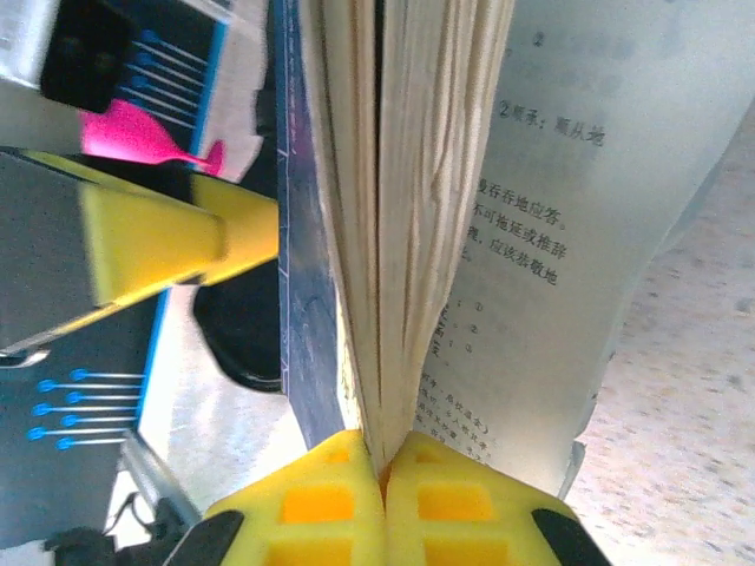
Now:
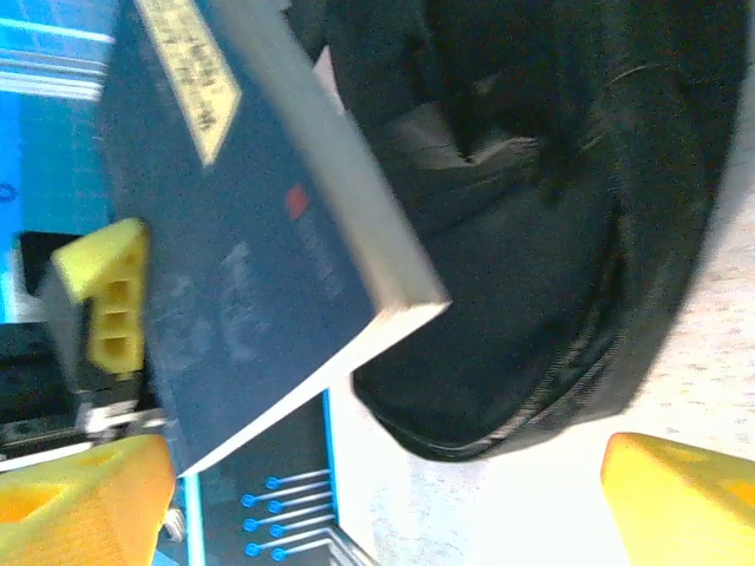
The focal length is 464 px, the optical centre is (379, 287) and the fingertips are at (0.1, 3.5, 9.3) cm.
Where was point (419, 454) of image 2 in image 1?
[234, 380]
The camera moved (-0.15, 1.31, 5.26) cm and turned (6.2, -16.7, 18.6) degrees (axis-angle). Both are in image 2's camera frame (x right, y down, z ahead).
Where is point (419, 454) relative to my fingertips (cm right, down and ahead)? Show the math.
Same point in image 1: (234, 380)
Lens distortion: small
Corrected for the turn = (234, 380) rotated by (-6.2, 16.7, -18.6) degrees = (414, 449)
Disparity in x = 414 - 419 = -5 px, too small to triangulate
Depth ≈ 28.9 cm
Right of the camera = (x - centre x) × depth / focal length = (419 - 379) × 28.9 / 464 = 2.5 cm
Down from the camera = (y - centre y) × depth / focal length = (454 - 287) × 28.9 / 464 = 10.4 cm
From the fingertips = (right, down, depth) - fingertips = (2.5, 10.4, 28.9) - (0.1, 3.5, 9.3) = (2.4, 6.9, 19.6) cm
Is that point where the fingertips would close? no
